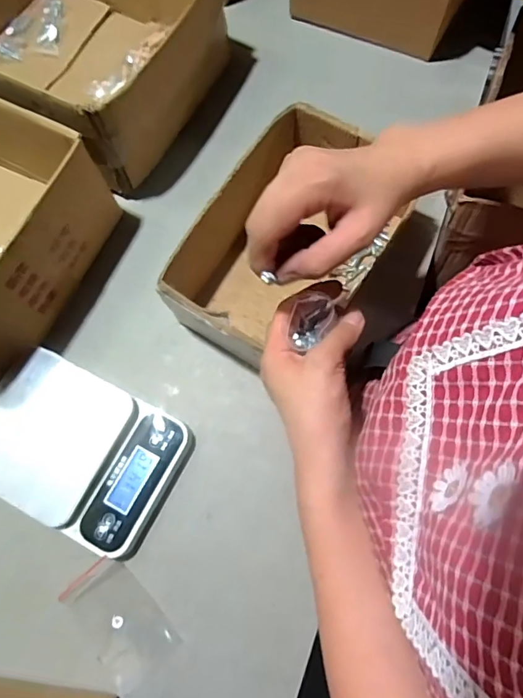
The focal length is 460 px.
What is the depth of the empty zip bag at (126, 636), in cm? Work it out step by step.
Endpoints: (88, 567), (153, 673)
Real size ~ 11.7 cm
Apparent size = sqrt((153 - 88)**2 + (673 - 567)**2) = 124 px
Depth = focal length * real size / apparent size = 460 * 11.7 / 124 = 43.4 cm
